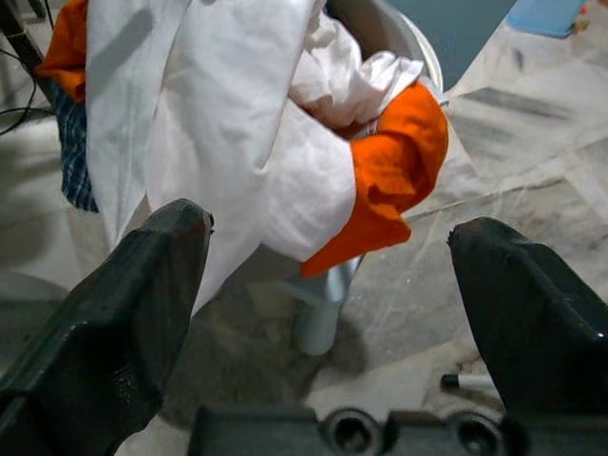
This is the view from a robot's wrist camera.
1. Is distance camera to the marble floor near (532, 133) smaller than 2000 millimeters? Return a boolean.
True
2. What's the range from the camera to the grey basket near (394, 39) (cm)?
40.6 centimeters
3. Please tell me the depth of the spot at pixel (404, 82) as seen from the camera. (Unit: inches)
12.8 inches
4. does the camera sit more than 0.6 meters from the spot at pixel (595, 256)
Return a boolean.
True
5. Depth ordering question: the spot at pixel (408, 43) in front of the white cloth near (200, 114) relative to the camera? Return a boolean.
False
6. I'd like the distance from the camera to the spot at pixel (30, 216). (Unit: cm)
89.2 centimeters
